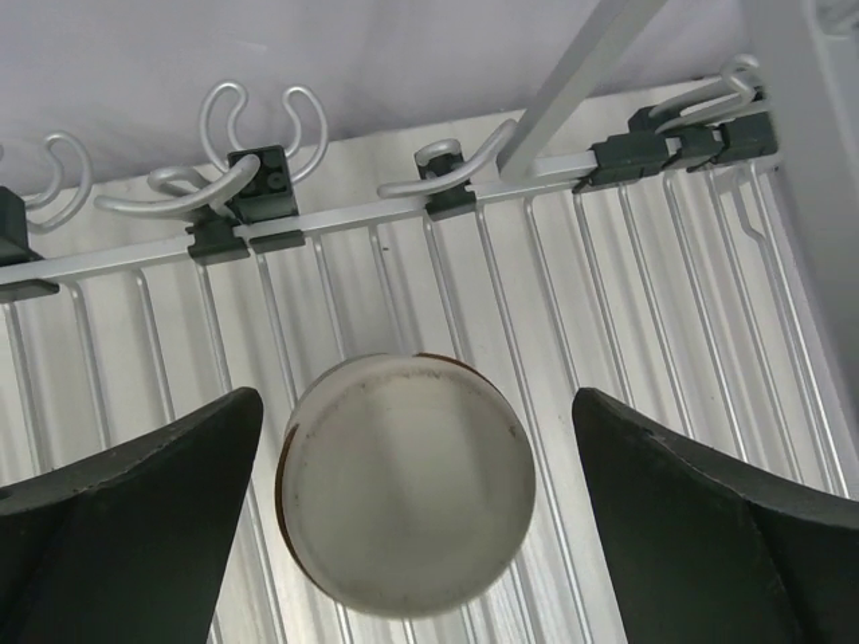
Compute the lateral displacement of the dish rack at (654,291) from the center of the fingertips. Use cm. Digits only. Positive means right. -> +12.8
What forward advance puts the fingertips level with the dish rack in cm? Digits only. -> 11.9
